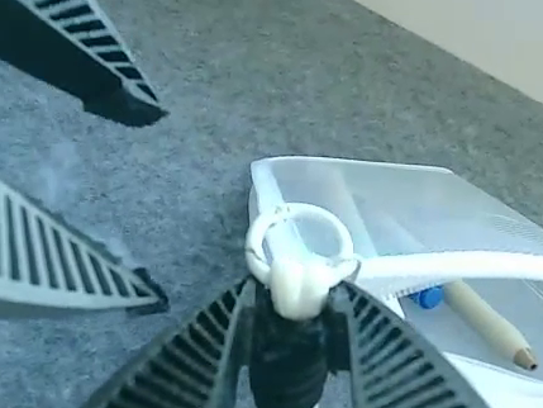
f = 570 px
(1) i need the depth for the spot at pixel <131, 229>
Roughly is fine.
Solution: ~0.30 meters.
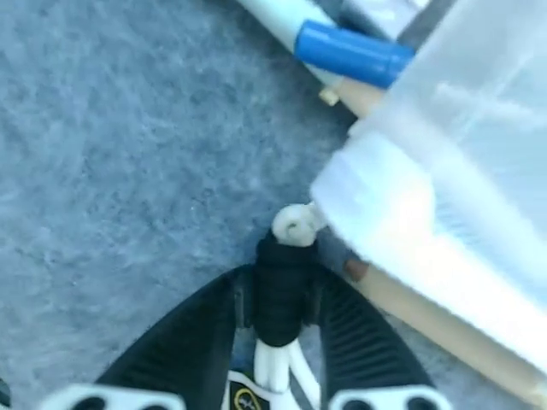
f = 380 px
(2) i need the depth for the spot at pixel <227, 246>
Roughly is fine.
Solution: ~0.12 meters.
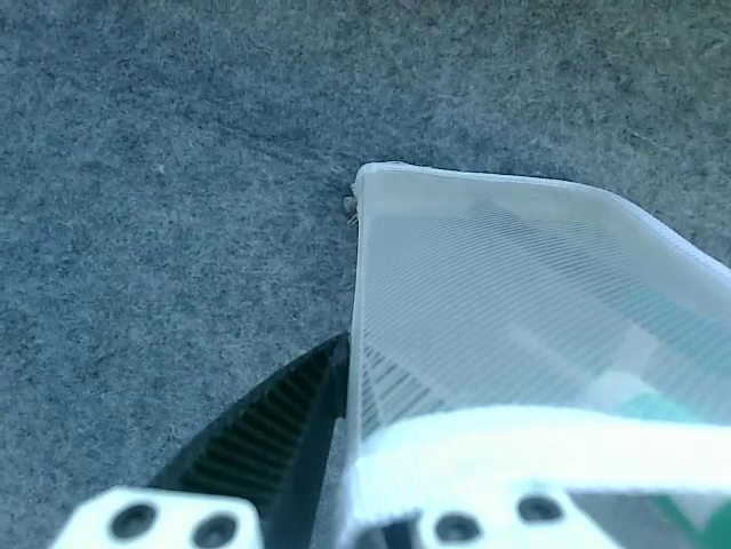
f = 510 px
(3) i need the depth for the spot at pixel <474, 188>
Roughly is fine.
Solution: ~0.27 meters.
